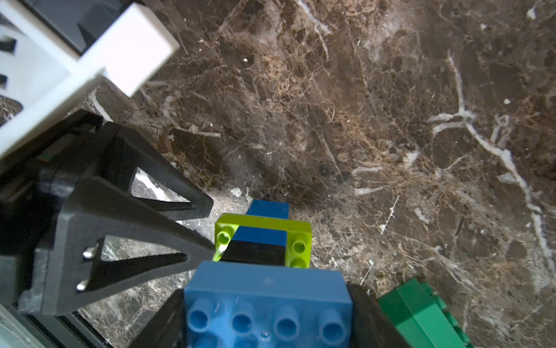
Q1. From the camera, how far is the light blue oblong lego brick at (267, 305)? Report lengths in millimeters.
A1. Approximately 85 millimeters

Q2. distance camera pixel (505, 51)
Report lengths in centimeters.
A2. Approximately 17.4 centimeters

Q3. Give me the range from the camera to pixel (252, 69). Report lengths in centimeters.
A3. Approximately 18.6 centimeters

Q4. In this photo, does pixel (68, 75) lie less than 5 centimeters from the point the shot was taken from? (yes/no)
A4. No

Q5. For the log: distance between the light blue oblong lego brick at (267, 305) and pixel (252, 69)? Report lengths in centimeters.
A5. Approximately 16.2 centimeters

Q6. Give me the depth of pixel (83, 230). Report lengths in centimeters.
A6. Approximately 9.5 centimeters

